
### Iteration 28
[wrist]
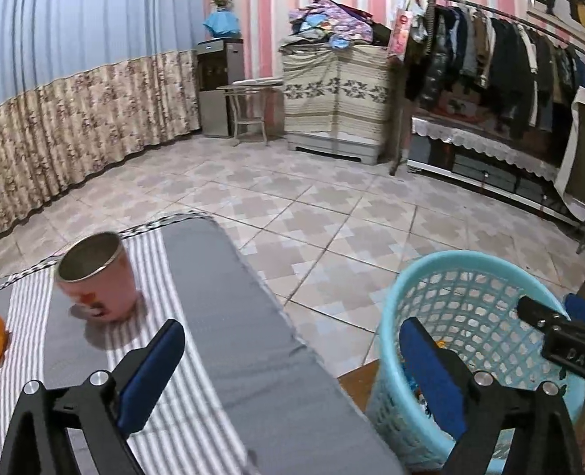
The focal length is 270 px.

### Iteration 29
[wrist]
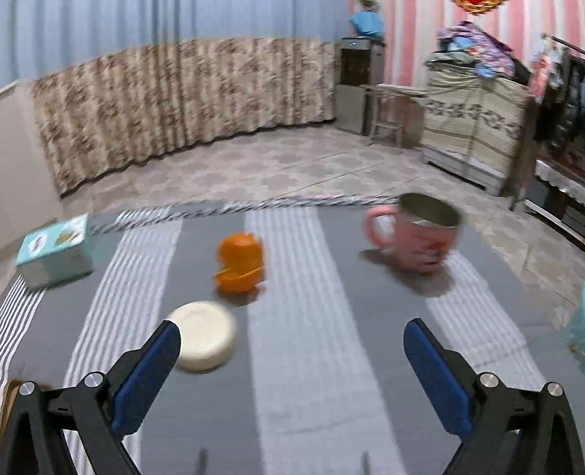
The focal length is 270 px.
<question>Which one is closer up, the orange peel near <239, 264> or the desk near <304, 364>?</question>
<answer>The desk.</answer>
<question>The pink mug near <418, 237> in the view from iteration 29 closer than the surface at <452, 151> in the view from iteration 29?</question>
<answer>Yes.</answer>
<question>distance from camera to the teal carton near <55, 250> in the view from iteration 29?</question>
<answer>23 centimeters.</answer>
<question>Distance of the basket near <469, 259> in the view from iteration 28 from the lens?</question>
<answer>27 centimeters.</answer>
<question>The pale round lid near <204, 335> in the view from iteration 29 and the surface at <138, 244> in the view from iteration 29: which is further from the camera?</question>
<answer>The surface at <138, 244> in the view from iteration 29.</answer>
